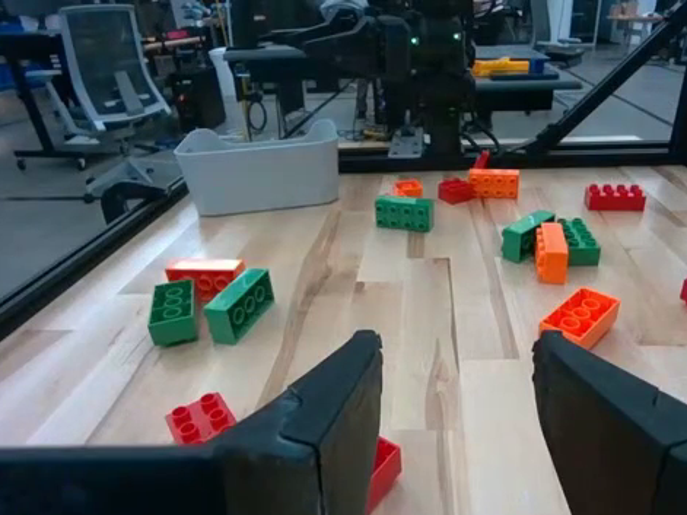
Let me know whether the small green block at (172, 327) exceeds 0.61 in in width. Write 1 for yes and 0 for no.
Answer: 1
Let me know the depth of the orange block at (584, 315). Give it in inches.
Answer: approximately 13.4 in
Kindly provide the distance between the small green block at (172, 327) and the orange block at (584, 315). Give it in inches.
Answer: approximately 11.9 in
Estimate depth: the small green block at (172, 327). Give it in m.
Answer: approximately 0.351 m
